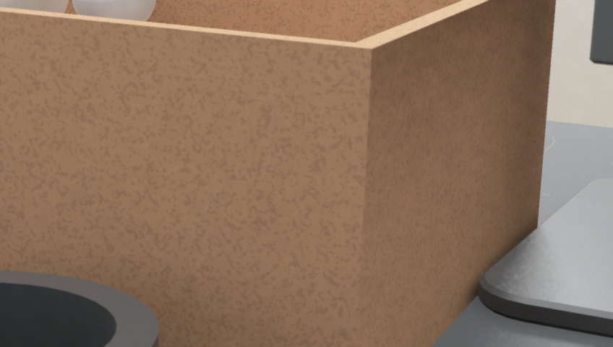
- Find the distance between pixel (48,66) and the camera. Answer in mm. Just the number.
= 468
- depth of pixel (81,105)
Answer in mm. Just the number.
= 466
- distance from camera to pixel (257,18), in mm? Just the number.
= 713
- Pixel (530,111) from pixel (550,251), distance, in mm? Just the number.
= 64
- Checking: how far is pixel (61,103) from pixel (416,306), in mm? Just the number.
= 139
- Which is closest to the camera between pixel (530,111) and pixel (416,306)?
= pixel (416,306)
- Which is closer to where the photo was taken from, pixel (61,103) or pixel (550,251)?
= pixel (61,103)
